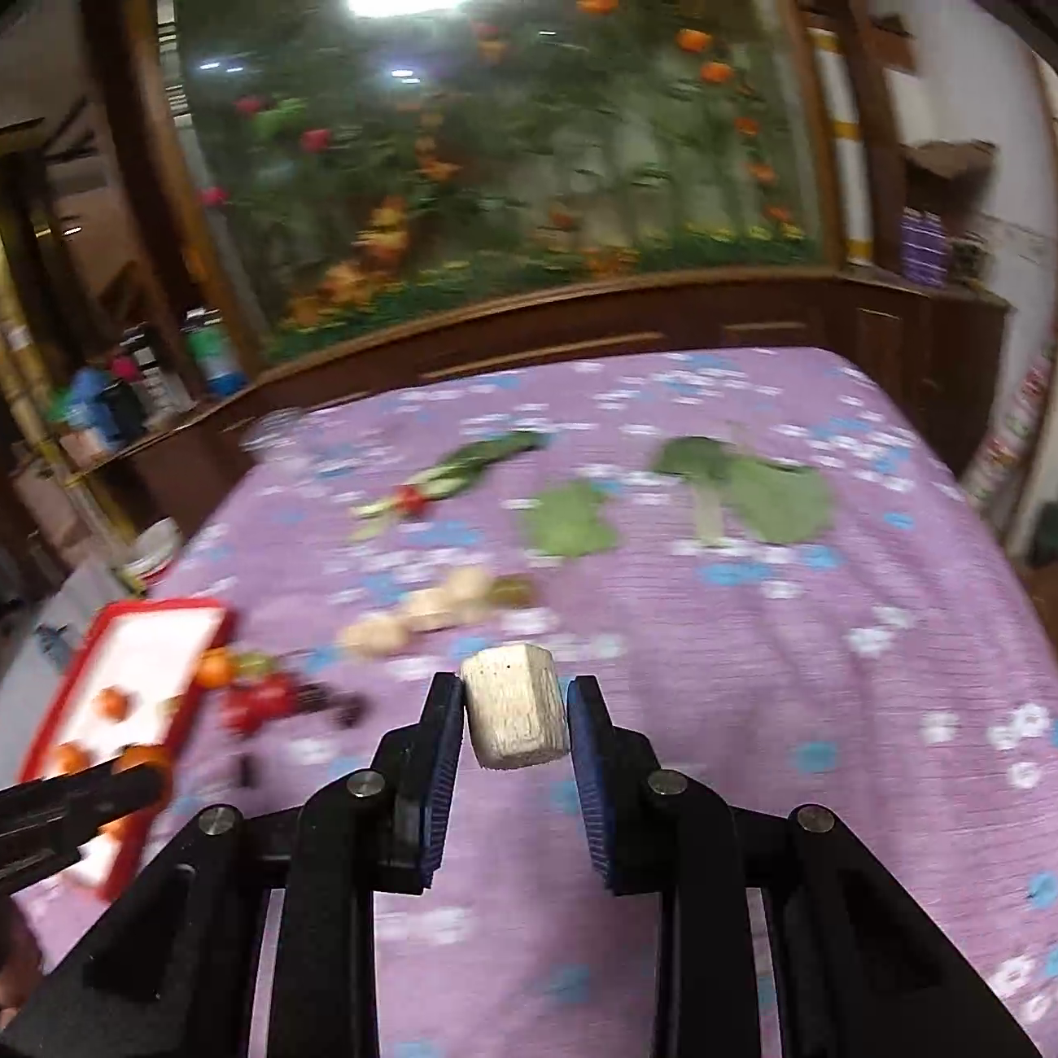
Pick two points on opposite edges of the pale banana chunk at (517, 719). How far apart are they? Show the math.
Real size ≈ 3.0 cm
Edges: (504, 645), (526, 767)
Size in pixels = √((526 − 504)² + (767 − 645)²) = 124 px
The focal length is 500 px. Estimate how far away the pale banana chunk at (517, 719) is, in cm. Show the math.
Distance from the camera = focal length × real size / size in pixels = 500 × 3.0 / 124 = 12.1 cm
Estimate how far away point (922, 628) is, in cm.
24.2
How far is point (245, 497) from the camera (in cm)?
63.0
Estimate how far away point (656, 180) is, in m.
1.019
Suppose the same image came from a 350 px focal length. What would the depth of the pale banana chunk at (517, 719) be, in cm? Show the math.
Distance from the camera = focal length × real size / size in pixels = 350 × 3.0 / 124 = 8.5 cm
